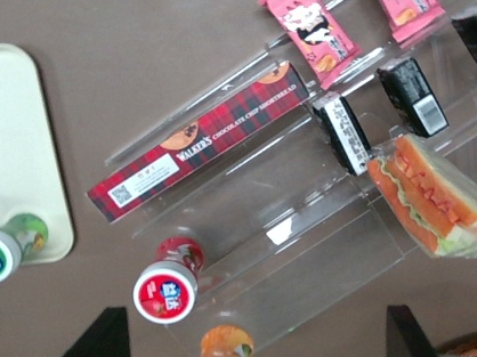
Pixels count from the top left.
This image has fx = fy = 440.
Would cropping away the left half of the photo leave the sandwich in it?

yes

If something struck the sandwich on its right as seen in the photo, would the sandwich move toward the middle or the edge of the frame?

the middle

